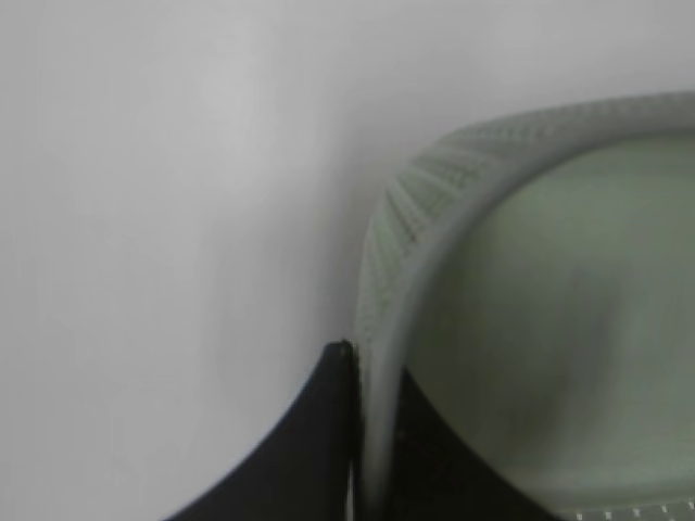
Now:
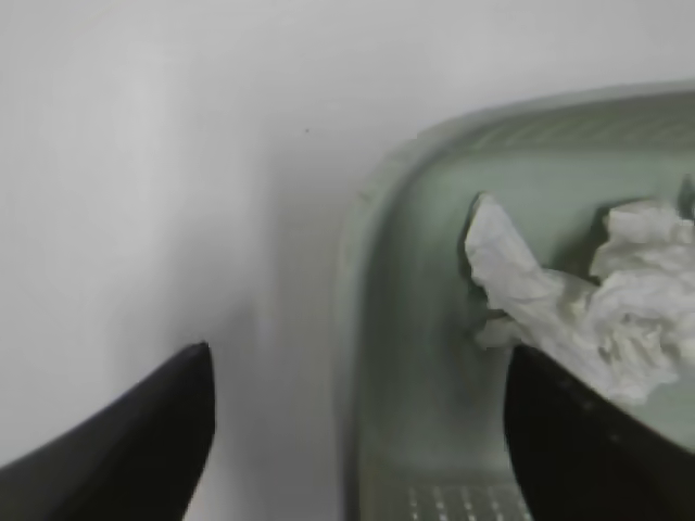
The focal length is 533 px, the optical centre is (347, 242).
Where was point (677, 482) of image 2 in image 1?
on the gripper
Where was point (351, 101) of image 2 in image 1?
out of view
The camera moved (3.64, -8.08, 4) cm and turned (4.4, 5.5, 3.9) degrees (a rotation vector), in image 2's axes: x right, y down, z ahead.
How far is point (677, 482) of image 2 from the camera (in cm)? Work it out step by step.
Match in image 1: it moves with the camera, so can't triangulate
Estimated depth: about 6.9 cm
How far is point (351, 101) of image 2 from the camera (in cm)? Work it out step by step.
Match in image 1: out of view, so can't triangulate
Estimated depth: about 14.1 cm
